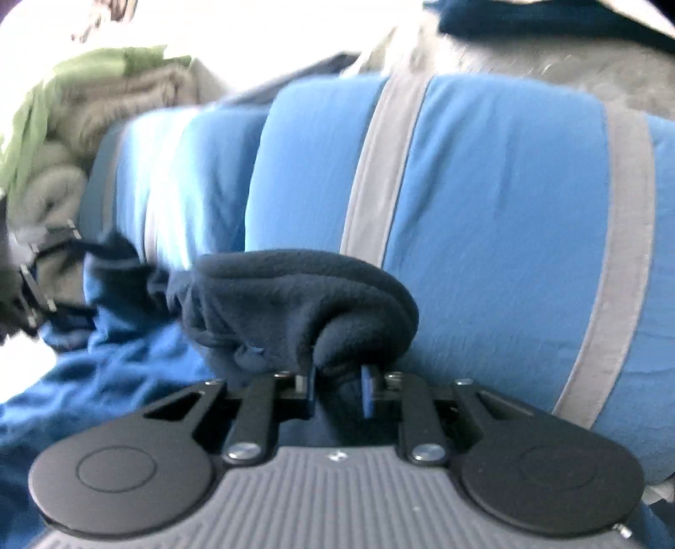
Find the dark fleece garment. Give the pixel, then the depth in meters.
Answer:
(294,304), 0.131 meters

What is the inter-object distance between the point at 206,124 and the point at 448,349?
0.442 meters

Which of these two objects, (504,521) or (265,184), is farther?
(265,184)

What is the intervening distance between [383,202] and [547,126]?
0.505 feet

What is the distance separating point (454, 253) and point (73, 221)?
32.74 inches

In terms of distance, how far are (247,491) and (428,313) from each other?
0.216 meters

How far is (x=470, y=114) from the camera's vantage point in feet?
0.689

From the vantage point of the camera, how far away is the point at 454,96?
219 mm

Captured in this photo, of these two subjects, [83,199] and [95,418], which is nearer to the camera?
[95,418]

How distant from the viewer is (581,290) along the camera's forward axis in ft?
0.565

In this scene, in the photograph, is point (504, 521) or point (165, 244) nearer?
point (504, 521)

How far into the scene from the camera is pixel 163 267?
42.8 cm

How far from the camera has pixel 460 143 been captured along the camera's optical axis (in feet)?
0.704

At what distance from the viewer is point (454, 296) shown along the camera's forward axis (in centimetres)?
22.9

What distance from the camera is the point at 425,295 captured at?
24.1 centimetres

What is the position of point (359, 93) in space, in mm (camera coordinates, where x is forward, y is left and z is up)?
(270, -22, 192)

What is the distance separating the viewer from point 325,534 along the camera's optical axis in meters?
0.037

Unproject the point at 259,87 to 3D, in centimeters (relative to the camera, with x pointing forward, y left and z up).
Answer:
(44.8, 13.3, 34.1)
